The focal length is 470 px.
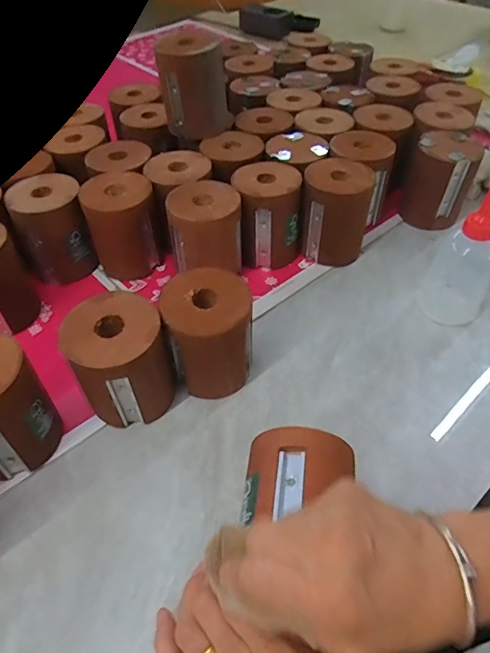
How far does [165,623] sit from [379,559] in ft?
0.534

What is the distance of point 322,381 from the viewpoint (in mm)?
452

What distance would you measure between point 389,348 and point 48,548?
1.187 ft

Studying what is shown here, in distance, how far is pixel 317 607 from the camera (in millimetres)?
209

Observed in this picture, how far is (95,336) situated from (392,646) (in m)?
0.278

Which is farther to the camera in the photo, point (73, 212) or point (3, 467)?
point (73, 212)

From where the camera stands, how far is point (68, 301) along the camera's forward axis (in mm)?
543

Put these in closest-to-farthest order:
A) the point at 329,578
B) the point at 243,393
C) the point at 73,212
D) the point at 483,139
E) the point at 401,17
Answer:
the point at 329,578 < the point at 243,393 < the point at 73,212 < the point at 483,139 < the point at 401,17

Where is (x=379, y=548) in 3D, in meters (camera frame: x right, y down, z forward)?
(0.064, 0.106, 0.223)

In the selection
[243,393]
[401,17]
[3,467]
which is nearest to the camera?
[3,467]

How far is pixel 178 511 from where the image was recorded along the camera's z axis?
1.224 ft

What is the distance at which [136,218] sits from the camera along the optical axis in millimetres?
512

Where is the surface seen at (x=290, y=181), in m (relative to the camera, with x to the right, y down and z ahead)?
(0.051, -0.161, 0.517)

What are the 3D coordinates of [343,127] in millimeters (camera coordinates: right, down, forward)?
(129, -260, 609)

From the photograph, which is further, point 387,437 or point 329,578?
point 387,437

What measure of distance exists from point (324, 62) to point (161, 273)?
48.1 cm

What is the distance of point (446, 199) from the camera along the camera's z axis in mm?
595

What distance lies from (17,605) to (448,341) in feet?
1.468

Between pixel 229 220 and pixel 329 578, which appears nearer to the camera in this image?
pixel 329 578

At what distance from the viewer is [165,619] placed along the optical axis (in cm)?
30.3

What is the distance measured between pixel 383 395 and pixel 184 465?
0.197 metres

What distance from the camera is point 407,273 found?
0.565 m

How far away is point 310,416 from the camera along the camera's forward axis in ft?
1.414
